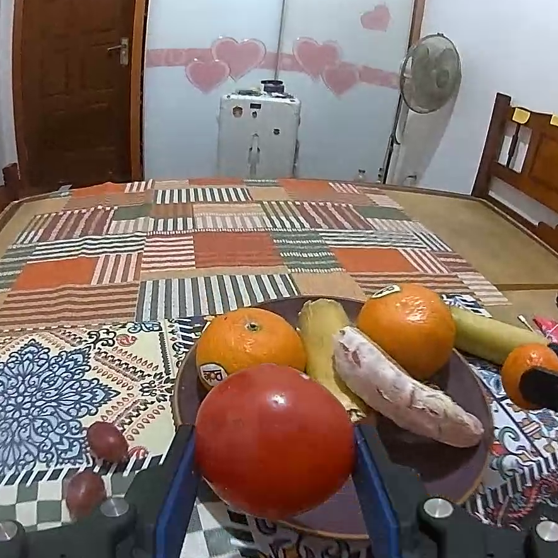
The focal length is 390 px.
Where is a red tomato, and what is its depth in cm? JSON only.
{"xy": [275, 440], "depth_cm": 9.7}
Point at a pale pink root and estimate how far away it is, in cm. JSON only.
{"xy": [404, 389], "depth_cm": 17.8}
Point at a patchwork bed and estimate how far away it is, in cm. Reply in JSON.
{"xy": [227, 244], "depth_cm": 84.0}
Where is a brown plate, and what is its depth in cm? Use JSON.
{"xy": [442, 465], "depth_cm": 19.7}
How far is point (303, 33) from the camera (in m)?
1.584
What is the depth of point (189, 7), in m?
1.379
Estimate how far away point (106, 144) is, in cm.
219.7
